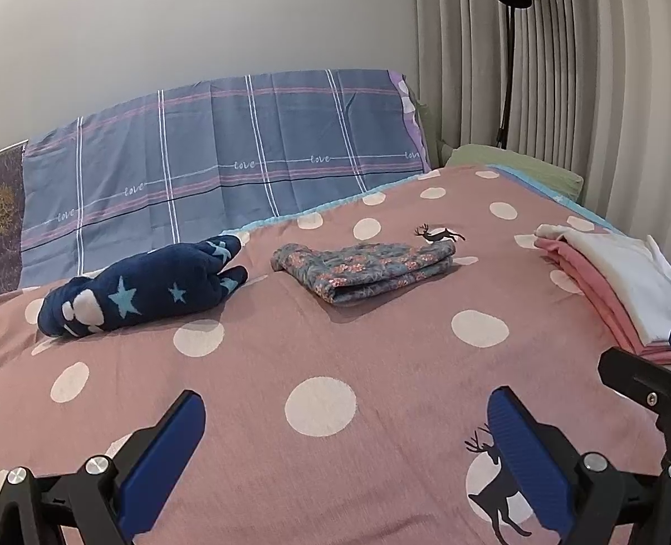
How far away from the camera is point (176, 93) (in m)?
0.95

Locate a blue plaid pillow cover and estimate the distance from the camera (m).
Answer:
(220, 166), 0.979 m

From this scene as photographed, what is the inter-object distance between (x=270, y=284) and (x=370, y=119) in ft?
3.01

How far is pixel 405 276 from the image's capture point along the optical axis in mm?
457

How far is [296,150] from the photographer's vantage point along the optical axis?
3.538 ft

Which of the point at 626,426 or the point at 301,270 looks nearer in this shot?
the point at 626,426

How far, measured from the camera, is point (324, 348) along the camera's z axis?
37.2 centimetres

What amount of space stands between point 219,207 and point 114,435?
0.79 metres

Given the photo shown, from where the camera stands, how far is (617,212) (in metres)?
0.85

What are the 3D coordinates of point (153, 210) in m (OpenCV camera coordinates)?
(-0.535, -0.189, 0.897)

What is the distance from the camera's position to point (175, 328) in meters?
0.42

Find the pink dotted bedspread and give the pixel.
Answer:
(242, 378)

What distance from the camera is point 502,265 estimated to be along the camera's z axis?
1.596 ft

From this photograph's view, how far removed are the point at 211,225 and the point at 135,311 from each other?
56.3 centimetres

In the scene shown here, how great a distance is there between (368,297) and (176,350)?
0.835 ft

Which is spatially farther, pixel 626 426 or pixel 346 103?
pixel 346 103

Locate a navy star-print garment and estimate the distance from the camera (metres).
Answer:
(145, 289), 0.413 metres

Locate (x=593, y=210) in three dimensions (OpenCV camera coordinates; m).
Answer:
(0.879, -0.230, 0.921)

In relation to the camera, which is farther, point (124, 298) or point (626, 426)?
point (124, 298)

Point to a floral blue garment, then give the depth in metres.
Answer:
(365, 269), 0.464 metres

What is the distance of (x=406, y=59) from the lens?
138.5 cm
